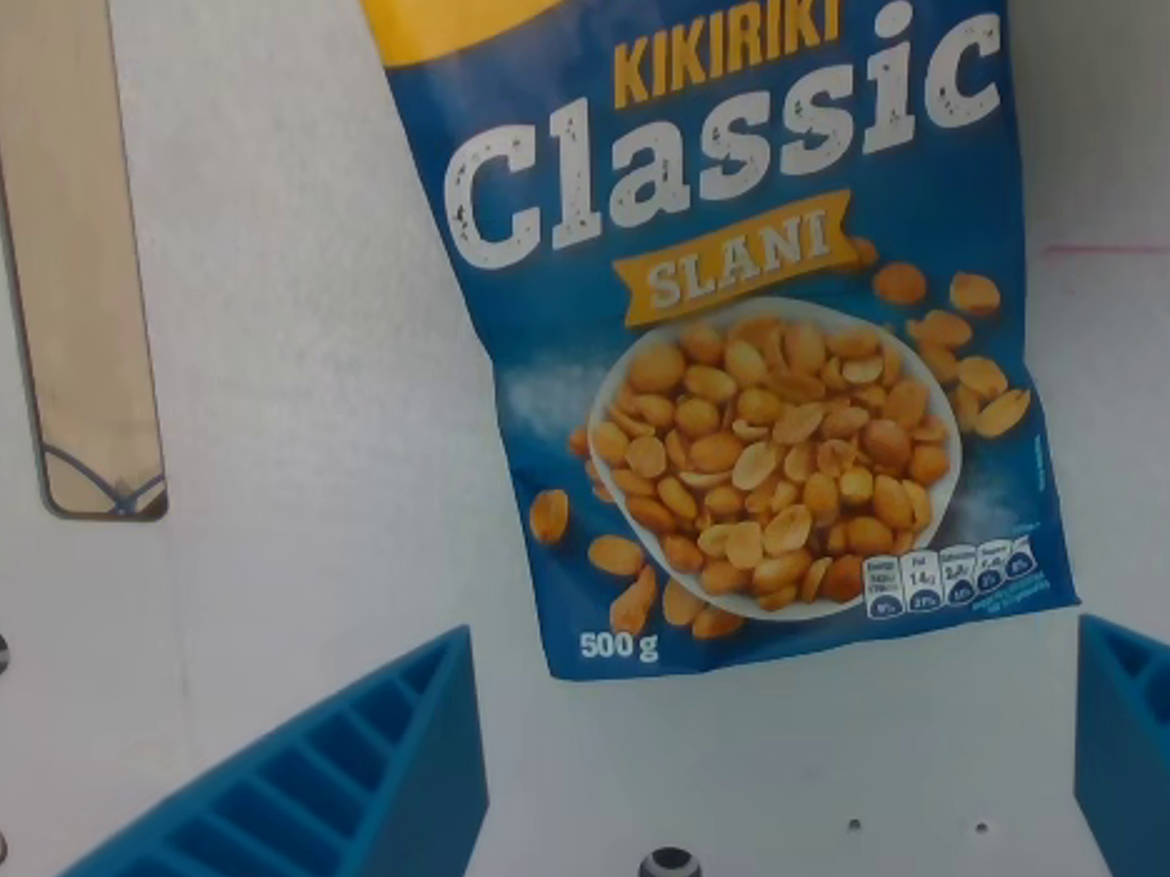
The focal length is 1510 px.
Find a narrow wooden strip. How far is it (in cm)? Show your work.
Location: (68, 211)
Endpoints: (7, 234), (134, 219)
Size in the image = sqrt((134 - 7)^2 + (234 - 219)^2) = 128 px
Real size: about 3.6 cm
Distance from the camera = focal length * real size / size in the image = 1510 * 3.6 / 128 = 42.5 cm
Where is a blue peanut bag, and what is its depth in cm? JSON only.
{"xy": [743, 313], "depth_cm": 38.3}
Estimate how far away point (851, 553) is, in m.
0.427
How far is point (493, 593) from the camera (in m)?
0.473
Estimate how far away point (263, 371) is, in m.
0.439
